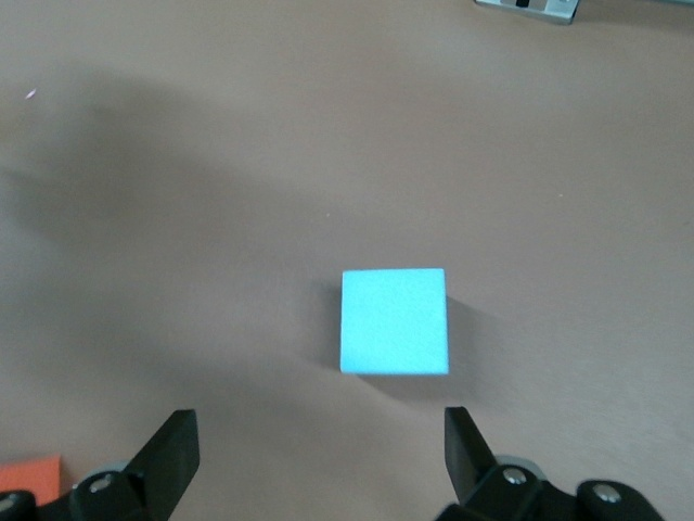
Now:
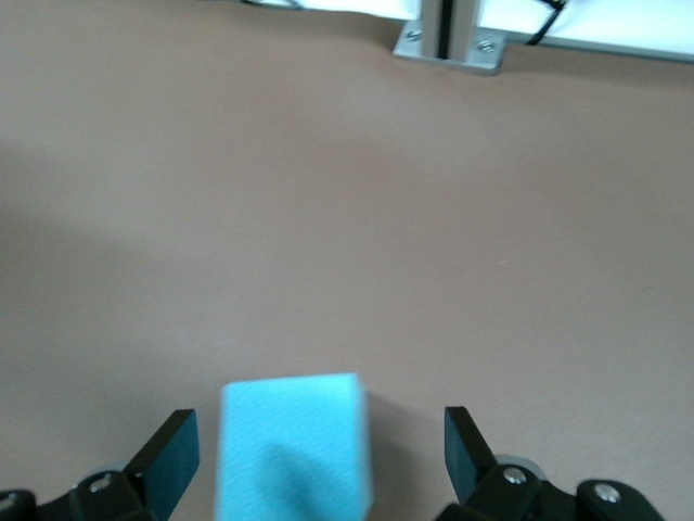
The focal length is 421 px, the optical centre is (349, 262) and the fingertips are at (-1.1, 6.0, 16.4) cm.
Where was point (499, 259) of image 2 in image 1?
[558, 193]
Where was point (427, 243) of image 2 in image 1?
[496, 176]
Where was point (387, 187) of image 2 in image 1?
[463, 125]
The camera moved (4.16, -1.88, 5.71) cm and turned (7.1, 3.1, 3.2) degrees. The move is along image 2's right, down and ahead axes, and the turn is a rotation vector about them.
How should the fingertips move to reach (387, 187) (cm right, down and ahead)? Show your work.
Match in image 1: (463, 125)
Lens distortion: small
Without the rotation = (463, 125) rotated by (-7.1, -3.1, -3.2) degrees = (430, 177)
Disparity in x = 430 − 387 = 43 px
Pixels from centre = 430 − 349 = 81 px
Depth = (focal length × move right − pixels from centre × move ahead) / disparity = (421 × 4.16 − 81 × 5.71) / 43 = (1751.36 − 462.51) / 43 = 1288.85 / 43 = 30.0 cm
Right of the camera = (x − centre x) × depth / focal length = (387 − 349) × 30.0 / 421 = 2.7 cm
Down from the camera = (y − centre y) × depth / focal length = (187 − 262) × 30.0 / 421 = -5.3 cm
From the fingertips = (right, down, depth) − fingertips = (2.7, -5.3, 30.0) − (-1.1, 6.0, 16.4) = (3.8, -11.3, 13.6) cm
If I closed now, would that point be between the fingertips? no
